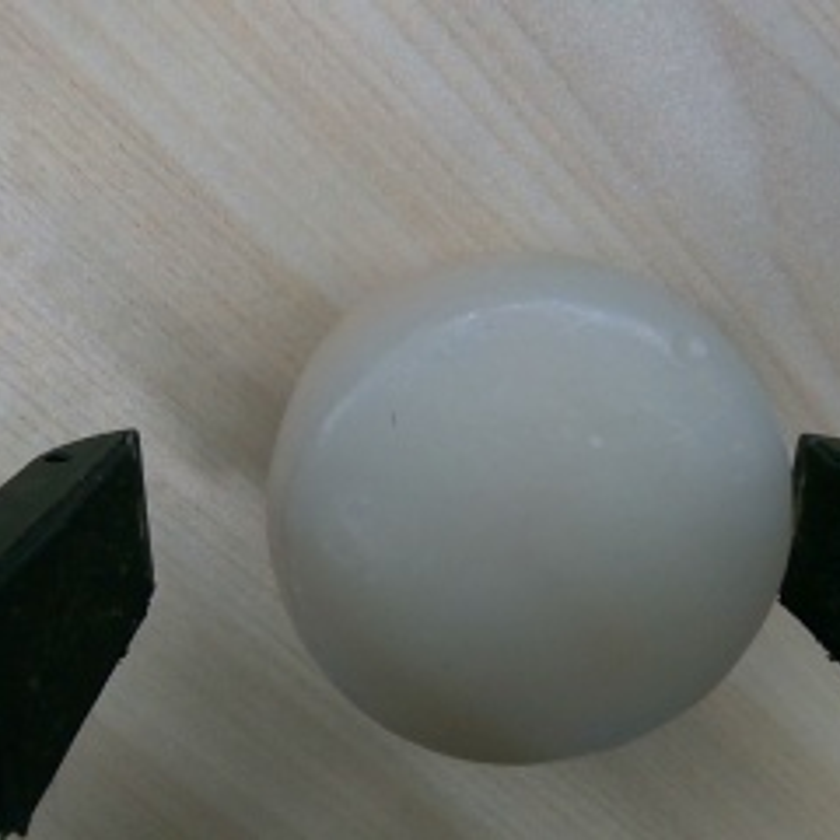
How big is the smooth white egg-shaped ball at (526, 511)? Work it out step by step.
Real span: about 5.8 cm
Opposite edges: (271, 511), (789, 511)
Apparent span = 789 - 271 = 518 px
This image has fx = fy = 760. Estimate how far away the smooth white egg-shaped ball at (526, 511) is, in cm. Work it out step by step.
Depth = focal length * real span / apparent span = 760 * 5.8 / 518 = 8.5 cm
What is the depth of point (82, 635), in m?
0.08
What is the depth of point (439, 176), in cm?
11.5
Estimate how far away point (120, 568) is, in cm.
8.4
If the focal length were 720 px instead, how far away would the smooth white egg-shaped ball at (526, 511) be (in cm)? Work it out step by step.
Depth = focal length * real span / apparent span = 720 * 5.8 / 518 = 8.1 cm
